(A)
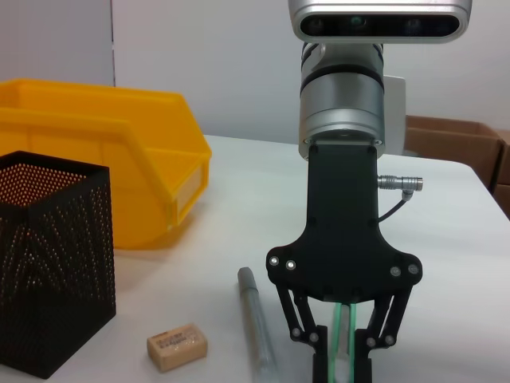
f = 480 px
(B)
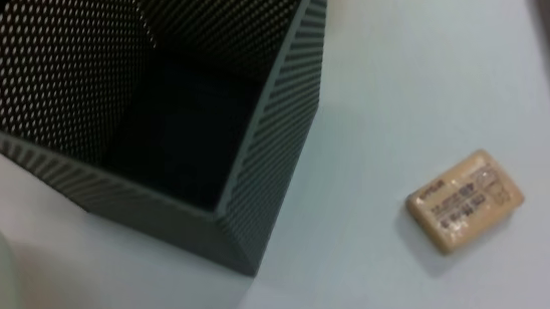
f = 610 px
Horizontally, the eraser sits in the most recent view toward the right.
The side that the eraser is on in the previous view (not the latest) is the left.
